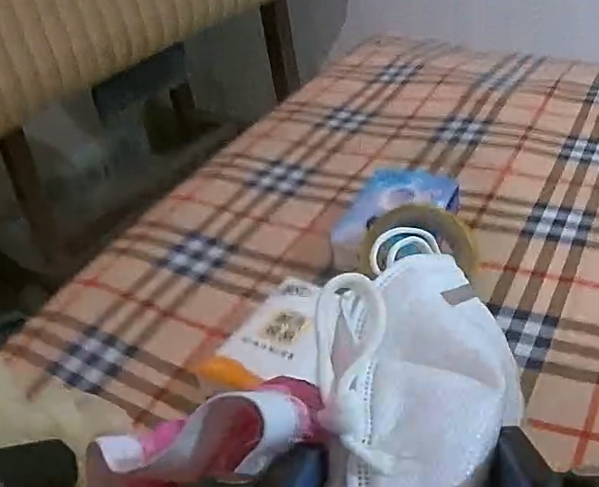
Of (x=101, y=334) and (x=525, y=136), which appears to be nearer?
(x=101, y=334)

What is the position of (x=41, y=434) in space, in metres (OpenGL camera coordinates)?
(-0.079, -0.055, -0.187)

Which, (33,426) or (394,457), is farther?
(33,426)

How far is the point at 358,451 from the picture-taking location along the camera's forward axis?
12.0 cm

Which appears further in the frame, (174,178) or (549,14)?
(174,178)

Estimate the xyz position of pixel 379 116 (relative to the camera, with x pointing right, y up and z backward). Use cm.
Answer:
(6.1, 10.0, -52.4)

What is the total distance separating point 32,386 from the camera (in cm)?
32.9

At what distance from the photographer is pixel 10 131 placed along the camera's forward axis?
2.410 feet

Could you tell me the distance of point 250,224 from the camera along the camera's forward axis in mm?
425

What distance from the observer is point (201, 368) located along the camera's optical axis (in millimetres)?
297

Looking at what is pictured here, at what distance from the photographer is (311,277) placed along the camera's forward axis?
373 millimetres

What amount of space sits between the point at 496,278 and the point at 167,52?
0.69 m

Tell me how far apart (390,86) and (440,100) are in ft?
0.19

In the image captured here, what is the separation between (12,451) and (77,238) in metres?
1.03

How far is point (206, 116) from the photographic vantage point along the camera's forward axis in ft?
4.60

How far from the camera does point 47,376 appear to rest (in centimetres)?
33.4

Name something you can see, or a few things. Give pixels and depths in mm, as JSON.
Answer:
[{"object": "white face mask", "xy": [428, 421], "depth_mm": 124}]
